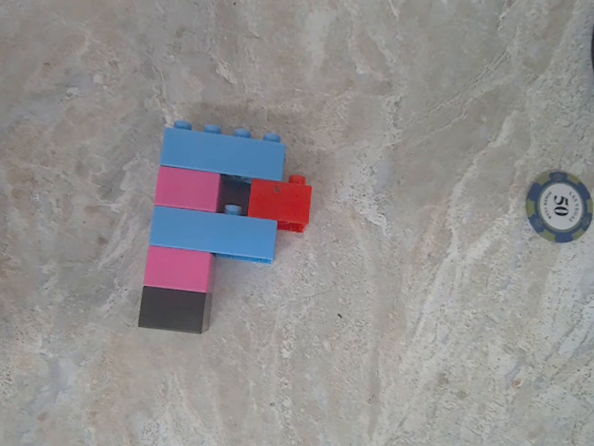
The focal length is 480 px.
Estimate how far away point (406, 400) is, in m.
0.275
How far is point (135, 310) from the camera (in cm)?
27.2
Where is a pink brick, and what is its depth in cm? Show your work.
Position in the image: (176, 268)
Edges: (146, 265), (210, 272)
Apparent size = √((210 - 146)² + (272 - 265)²) = 64 px
Physical size ≈ 3.2 cm
Distance = focal length × physical size / apparent size = 480 × 3.2 / 64 = 24.0 cm
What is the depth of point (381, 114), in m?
0.293
